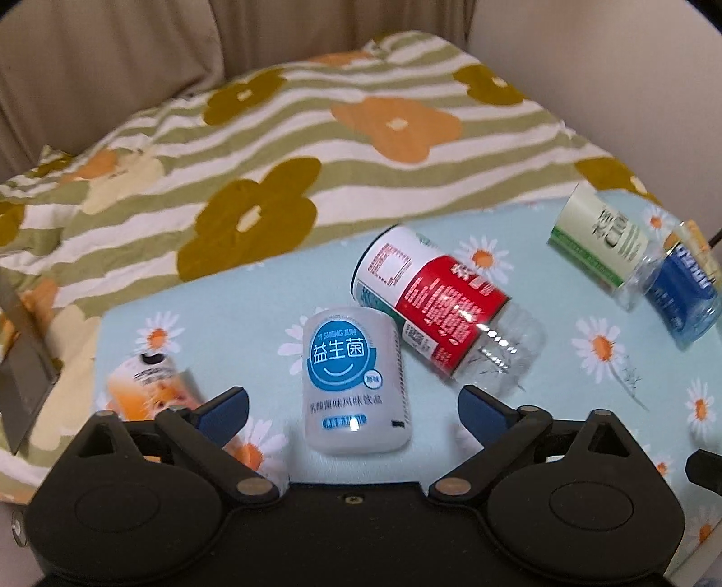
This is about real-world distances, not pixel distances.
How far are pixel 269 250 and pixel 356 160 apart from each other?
0.745 feet

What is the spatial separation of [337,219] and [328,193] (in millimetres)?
61

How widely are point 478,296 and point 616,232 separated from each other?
0.522 feet

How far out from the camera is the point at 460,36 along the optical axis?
3.088 ft

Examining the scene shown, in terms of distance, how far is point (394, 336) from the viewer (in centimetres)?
19.0

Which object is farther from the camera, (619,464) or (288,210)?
(288,210)

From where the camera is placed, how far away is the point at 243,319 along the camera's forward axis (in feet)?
0.826

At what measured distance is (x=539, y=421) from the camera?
86 millimetres

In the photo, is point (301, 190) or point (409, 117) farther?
point (409, 117)

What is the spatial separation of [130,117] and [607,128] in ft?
4.908

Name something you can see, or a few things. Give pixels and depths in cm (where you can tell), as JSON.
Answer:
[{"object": "blue smiley label", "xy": [357, 379], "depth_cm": 16.5}, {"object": "beige curtain", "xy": [113, 54]}, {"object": "red-label clear cup", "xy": [432, 308]}, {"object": "orange-print cup", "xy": [153, 387], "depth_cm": 17.4}, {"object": "green-striped flowered blanket", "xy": [280, 149], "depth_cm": 59.7}]

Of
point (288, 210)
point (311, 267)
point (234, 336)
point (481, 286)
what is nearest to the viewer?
point (481, 286)

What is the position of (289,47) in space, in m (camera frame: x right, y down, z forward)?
(-0.240, -0.972, 0.930)

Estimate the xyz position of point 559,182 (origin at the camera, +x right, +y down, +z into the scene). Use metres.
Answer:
(0.334, -0.213, 0.444)

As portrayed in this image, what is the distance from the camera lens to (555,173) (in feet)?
1.519

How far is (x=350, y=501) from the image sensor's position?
0.059 metres

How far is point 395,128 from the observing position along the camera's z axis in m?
0.649

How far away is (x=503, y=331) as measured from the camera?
0.579ft
